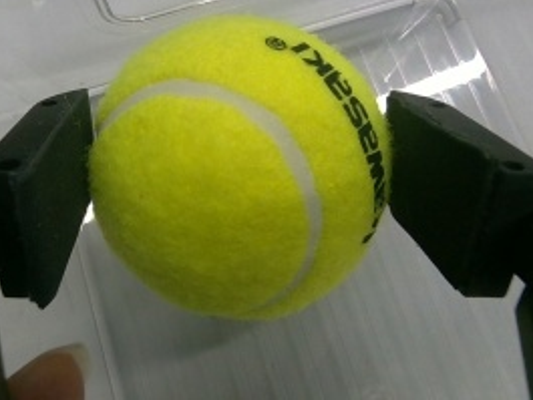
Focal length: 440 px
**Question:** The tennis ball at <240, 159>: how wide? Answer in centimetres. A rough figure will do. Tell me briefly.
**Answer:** It measures about 7 centimeters.

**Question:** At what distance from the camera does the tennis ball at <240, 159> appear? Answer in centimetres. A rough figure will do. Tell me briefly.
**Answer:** Close to 8 centimeters.

